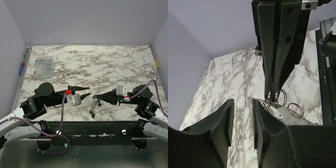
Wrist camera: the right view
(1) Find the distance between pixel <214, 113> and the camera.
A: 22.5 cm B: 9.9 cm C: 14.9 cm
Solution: B
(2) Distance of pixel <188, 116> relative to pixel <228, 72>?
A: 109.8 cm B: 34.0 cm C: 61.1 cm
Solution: B
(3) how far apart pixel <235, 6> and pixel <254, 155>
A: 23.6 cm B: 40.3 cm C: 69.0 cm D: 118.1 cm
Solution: C
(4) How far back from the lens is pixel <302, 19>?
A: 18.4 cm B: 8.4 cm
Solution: A
